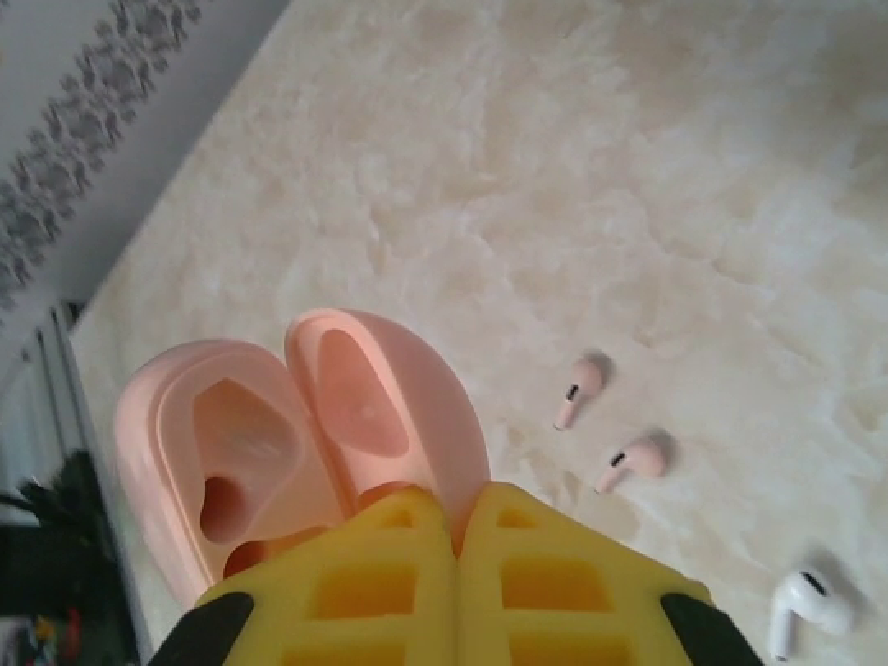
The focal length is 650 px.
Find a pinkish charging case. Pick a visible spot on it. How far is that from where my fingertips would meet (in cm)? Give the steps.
Where the fingertips would meet: at (461, 523), depth ≈ 9.3 cm
Pinkish charging case: at (250, 453), depth ≈ 8.9 cm
Forward = object depth − fingertip depth = 8.9 − 9.3 = -0.4 cm
Right of the fingertips ≈ -2.9 cm
Down from the fingertips ≈ -1.1 cm
Straight-line distance = √(forward² + right² + down²) = √((-0.4)² + (-2.9)² + (-1.1)²) = 3.1 cm
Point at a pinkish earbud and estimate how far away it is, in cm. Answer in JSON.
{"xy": [590, 374], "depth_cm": 28.4}
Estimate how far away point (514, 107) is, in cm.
37.6
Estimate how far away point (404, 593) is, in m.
0.07
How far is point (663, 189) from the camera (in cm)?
30.0
